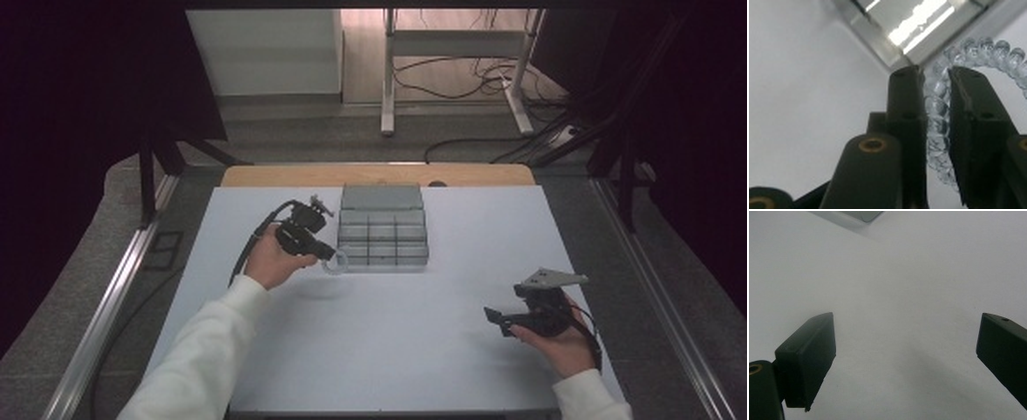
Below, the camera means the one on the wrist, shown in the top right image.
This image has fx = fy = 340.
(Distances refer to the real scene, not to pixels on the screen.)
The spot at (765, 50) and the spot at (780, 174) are 65 millimeters apart.
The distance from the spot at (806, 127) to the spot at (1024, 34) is 131 millimeters.
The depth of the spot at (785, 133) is 177 millimeters.
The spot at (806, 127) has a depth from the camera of 177 millimeters.
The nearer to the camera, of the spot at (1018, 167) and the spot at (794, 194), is the spot at (1018, 167).
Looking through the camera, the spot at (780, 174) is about 173 millimeters away.
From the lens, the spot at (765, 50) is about 183 millimeters away.
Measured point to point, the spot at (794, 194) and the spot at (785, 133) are 31 millimeters apart.
